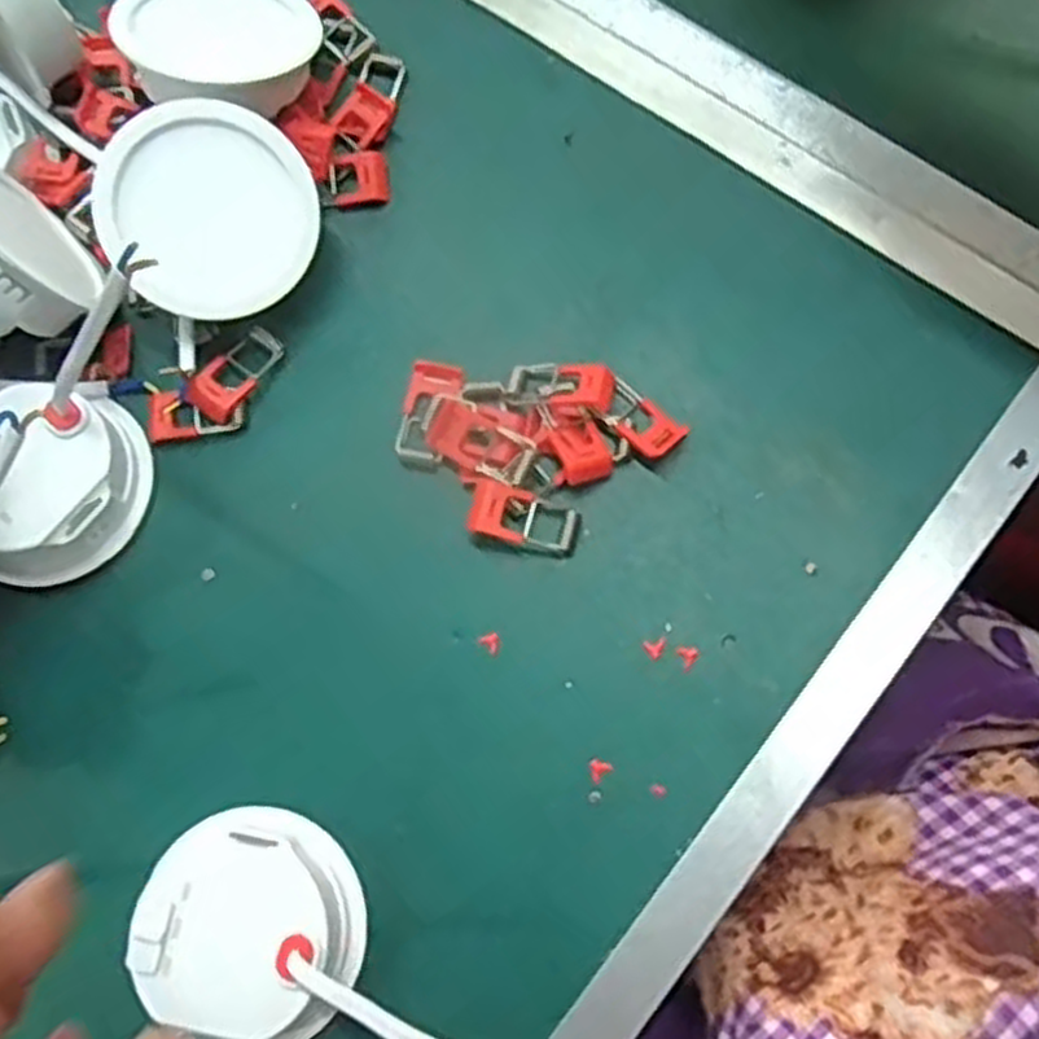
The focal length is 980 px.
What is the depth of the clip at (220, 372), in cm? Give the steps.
Endpoints: (267, 329), (200, 418)
Real size ≈ 4.0 cm
Apparent size = √((267 − 200)² + (418 − 329)²) = 111 px
Distance from the camera = focal length × real size / apparent size = 980 × 4.0 / 111 = 35.3 cm
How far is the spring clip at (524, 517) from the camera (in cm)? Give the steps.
Endpoints: (470, 507), (578, 535)
Real size ≈ 3.8 cm
Apparent size = √((578 − 470)² + (535 − 507)²) = 112 px
Distance from the camera = focal length × real size / apparent size = 980 × 3.8 / 112 = 33.2 cm
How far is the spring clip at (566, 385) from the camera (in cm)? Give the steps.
Endpoints: (509, 379), (615, 390)
Real size ≈ 3.7 cm
Apparent size = √((615 − 509)² + (390 − 379)²) = 107 px
Distance from the camera = focal length × real size / apparent size = 980 × 3.7 / 107 = 33.9 cm
